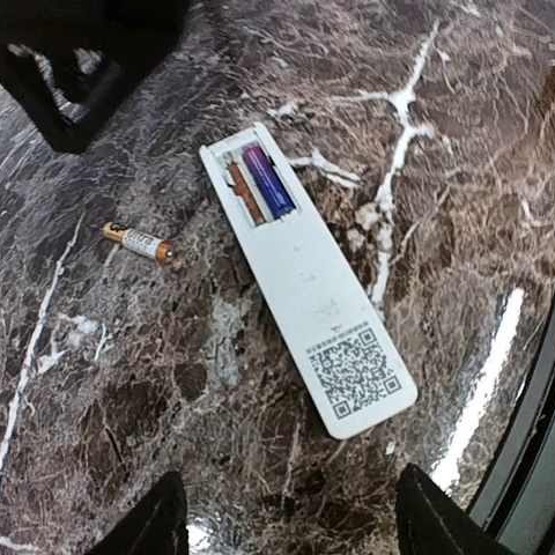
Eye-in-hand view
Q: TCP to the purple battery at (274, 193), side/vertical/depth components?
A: 7 mm left, 52 mm up, 109 mm forward
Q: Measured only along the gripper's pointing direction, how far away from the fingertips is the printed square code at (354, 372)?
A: 49 mm
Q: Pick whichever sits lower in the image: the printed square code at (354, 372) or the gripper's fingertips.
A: the gripper's fingertips
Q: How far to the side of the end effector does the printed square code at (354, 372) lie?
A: 22 mm right
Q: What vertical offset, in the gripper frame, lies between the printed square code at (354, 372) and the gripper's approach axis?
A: 1 mm up
